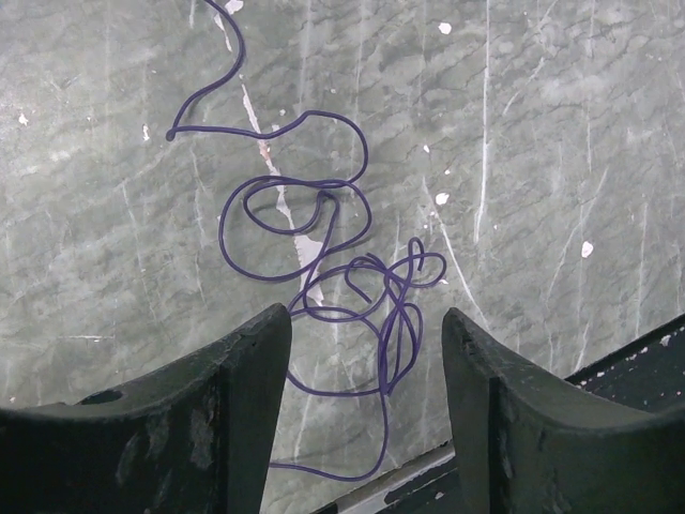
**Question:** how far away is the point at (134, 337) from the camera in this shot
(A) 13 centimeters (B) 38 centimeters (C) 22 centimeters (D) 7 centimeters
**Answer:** (C) 22 centimeters

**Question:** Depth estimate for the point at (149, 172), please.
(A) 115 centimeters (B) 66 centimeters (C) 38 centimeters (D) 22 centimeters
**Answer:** (D) 22 centimeters

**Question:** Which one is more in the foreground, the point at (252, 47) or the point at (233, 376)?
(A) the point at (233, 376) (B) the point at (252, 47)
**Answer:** (A) the point at (233, 376)

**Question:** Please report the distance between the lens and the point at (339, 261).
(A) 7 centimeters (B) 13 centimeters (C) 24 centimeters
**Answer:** (C) 24 centimeters

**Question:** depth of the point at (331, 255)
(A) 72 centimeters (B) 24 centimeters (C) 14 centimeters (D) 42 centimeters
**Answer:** (B) 24 centimeters

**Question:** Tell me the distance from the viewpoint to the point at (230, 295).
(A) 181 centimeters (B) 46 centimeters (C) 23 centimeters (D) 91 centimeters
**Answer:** (C) 23 centimeters

